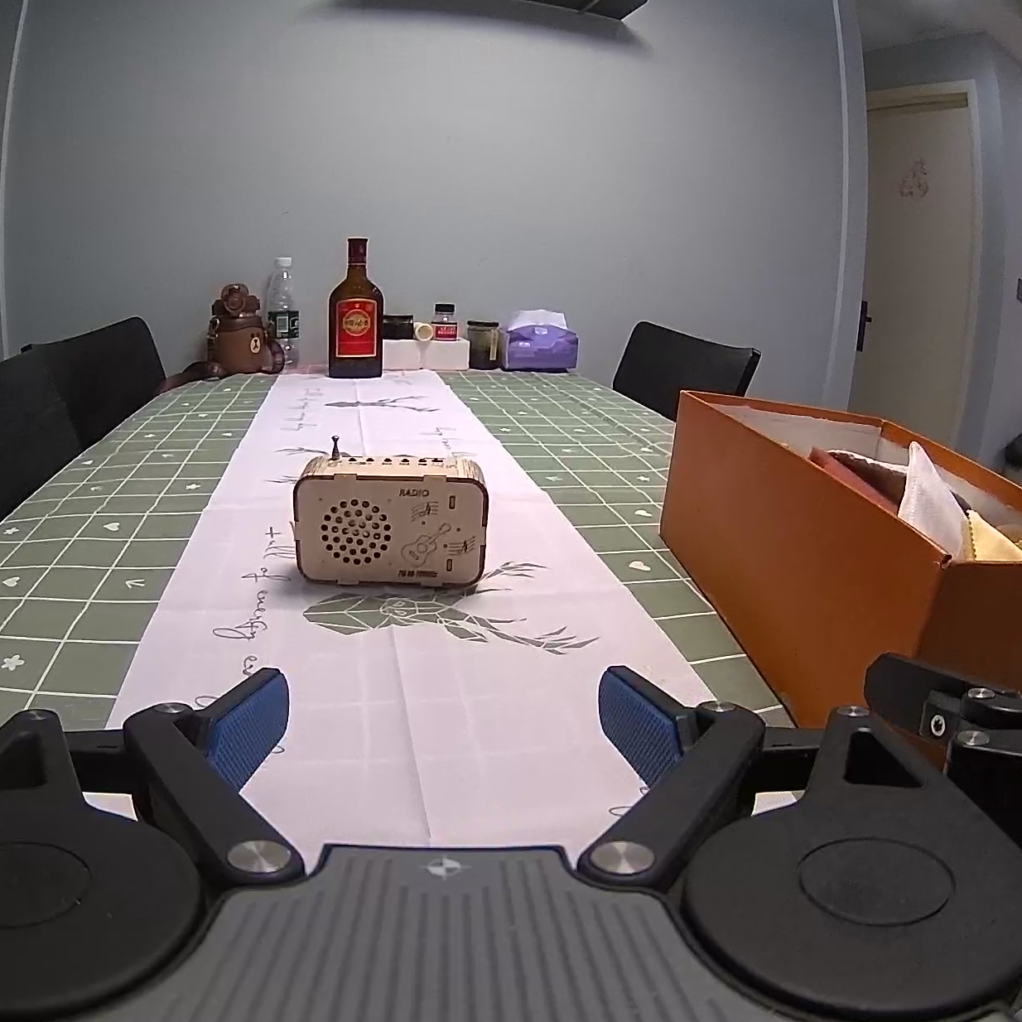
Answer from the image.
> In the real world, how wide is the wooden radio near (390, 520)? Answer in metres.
0.080 metres
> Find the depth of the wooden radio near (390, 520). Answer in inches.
14.5 inches
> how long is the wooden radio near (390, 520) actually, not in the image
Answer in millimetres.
118 millimetres
